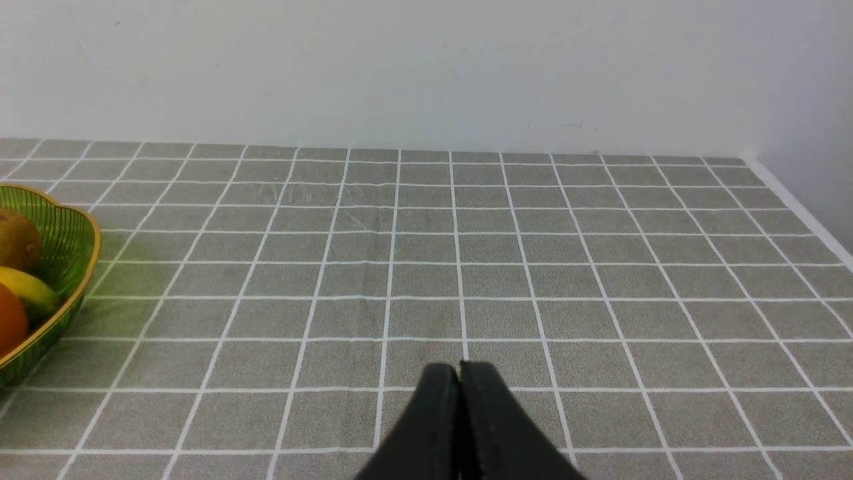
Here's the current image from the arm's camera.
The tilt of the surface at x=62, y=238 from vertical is 48 deg.
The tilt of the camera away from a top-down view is 57 deg.
